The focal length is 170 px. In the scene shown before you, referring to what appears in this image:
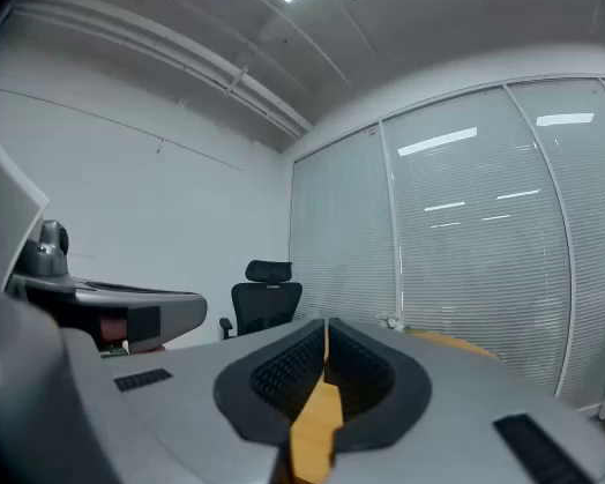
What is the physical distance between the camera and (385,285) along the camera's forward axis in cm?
101.2

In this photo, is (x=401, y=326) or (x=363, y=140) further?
(x=363, y=140)

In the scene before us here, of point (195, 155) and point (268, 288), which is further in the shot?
point (195, 155)

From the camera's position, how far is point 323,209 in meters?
1.463

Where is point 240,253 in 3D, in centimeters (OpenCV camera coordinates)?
(-56.8, 10.7, 158.3)

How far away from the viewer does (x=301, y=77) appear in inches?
67.26

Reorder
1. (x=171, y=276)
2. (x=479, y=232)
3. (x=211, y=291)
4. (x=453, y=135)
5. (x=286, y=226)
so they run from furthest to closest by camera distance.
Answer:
1. (x=286, y=226)
2. (x=211, y=291)
3. (x=171, y=276)
4. (x=453, y=135)
5. (x=479, y=232)

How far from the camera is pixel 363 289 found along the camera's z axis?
1.117m

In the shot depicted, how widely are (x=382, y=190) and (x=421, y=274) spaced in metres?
0.619

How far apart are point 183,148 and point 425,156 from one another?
6.352ft

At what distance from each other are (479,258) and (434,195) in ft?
1.450

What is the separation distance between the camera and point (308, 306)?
1.438 m

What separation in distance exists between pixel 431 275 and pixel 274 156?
6.640 feet

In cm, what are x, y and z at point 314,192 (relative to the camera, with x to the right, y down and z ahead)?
(10.7, -46.0, 157.3)

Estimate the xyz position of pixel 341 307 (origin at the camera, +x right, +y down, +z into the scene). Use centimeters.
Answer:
(27.6, 48.6, 121.7)

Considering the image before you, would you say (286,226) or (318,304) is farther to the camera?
(286,226)

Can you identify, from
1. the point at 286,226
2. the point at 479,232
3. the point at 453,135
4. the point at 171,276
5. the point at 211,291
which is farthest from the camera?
the point at 286,226

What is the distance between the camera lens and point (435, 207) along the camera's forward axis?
83.6 centimetres

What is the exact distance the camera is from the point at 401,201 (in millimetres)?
995

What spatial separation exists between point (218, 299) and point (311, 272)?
2.690 ft

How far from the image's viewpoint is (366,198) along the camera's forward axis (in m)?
1.185

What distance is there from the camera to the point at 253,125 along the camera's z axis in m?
1.864

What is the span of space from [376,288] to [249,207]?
1364 mm
